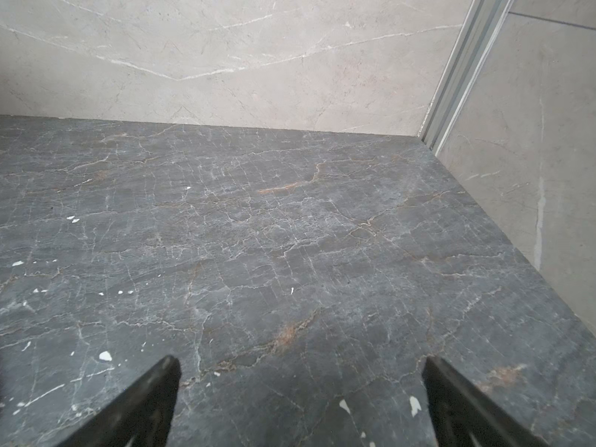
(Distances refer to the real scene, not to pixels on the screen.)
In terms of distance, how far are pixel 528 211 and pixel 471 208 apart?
81 millimetres

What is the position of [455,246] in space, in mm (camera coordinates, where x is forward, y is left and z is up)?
(266, -170, -23)

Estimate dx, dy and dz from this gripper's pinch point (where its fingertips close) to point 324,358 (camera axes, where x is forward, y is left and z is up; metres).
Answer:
(0.084, -0.015, -0.039)

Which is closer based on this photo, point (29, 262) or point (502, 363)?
point (502, 363)

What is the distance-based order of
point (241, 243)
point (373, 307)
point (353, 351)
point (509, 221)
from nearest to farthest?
point (353, 351) → point (373, 307) → point (241, 243) → point (509, 221)

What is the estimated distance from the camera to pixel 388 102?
434 mm

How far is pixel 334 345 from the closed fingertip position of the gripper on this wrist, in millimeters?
99

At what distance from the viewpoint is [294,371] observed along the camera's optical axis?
0.562ft

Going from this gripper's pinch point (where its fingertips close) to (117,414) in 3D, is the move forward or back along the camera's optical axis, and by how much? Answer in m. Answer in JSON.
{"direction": "back", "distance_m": 0.023}

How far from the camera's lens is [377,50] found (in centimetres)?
38.6

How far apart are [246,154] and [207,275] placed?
192 mm

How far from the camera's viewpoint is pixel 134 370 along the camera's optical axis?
0.166m

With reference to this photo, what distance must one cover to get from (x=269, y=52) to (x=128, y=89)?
0.720ft

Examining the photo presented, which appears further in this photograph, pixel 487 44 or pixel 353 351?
pixel 487 44

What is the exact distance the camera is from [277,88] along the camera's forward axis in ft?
1.333

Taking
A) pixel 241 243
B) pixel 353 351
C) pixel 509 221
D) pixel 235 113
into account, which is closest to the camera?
pixel 353 351

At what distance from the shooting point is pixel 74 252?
0.224m

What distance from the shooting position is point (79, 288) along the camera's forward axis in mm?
201

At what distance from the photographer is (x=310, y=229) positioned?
0.266 m

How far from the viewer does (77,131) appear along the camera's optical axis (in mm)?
362

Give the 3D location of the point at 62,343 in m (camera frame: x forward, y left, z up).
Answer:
(0.174, 0.158, -0.076)

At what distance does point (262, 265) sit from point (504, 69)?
16.32 inches

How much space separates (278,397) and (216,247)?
13.1 centimetres

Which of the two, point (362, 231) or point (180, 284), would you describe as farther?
point (362, 231)

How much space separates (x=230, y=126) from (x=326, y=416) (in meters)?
0.407

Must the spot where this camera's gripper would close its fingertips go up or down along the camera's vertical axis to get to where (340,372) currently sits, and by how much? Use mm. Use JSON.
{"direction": "down", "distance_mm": 46}

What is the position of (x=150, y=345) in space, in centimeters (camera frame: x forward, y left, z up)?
(17.7, 10.2, -7.9)
